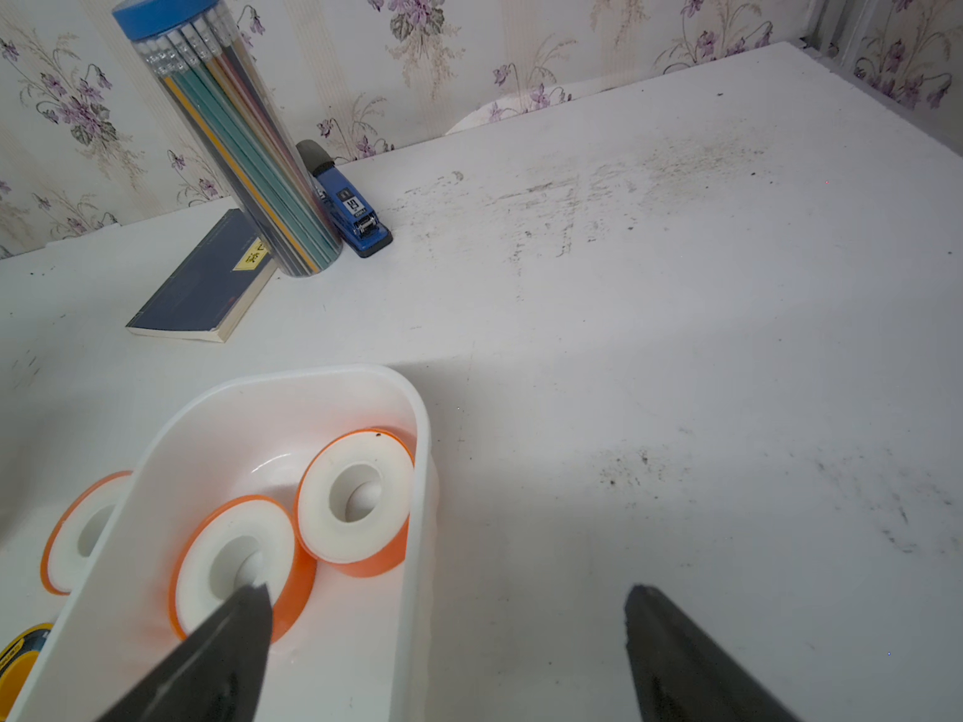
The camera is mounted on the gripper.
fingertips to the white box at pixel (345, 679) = left 2in / down 5in / forward 2in
